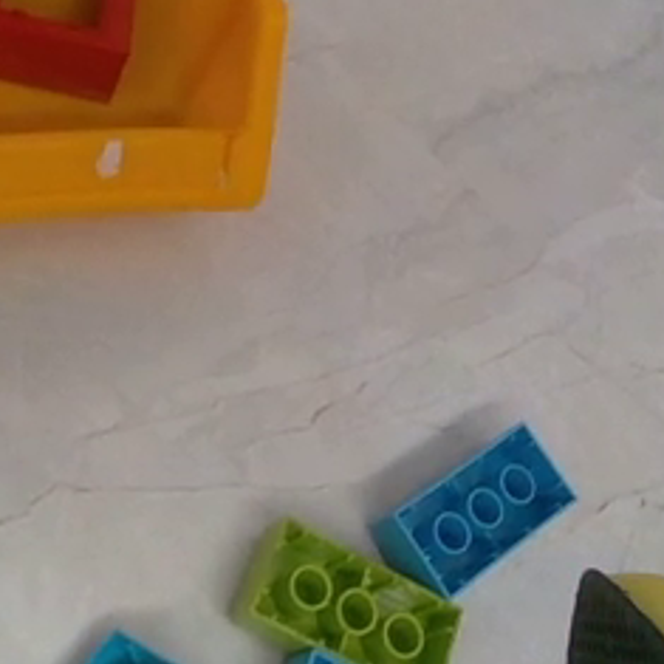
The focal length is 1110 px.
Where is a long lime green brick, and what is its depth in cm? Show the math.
Position in the image: (315, 594)
Edges: (333, 653), (379, 565)
Size in pixels = √((379 - 333)² + (653 - 565)²) = 99 px
Real size ≈ 3.0 cm
Distance = focal length × real size / size in pixels = 1110 × 3.0 / 99 = 33.6 cm
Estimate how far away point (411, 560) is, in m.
0.350
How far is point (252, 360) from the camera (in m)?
0.384
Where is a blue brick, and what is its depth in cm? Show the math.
Position in the image: (478, 515)
Edges: (445, 478), (502, 558)
Size in pixels = √((502 - 445)² + (558 - 478)²) = 98 px
Real size ≈ 3.1 cm
Distance = focal length × real size / size in pixels = 1110 × 3.1 / 98 = 35.1 cm
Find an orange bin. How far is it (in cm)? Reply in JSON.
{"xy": [182, 139], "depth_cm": 36.5}
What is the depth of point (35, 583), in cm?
32.6
